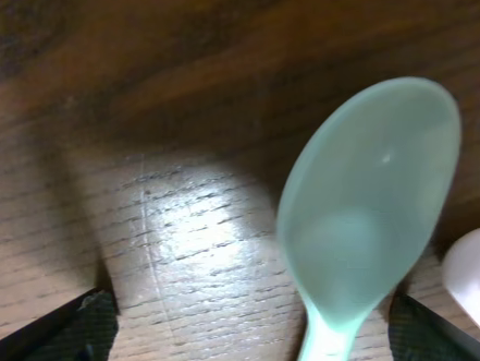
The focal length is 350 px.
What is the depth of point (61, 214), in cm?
8.2
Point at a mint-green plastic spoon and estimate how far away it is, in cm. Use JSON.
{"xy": [372, 172], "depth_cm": 7.0}
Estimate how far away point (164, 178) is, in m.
0.077
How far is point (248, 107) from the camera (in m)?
0.069
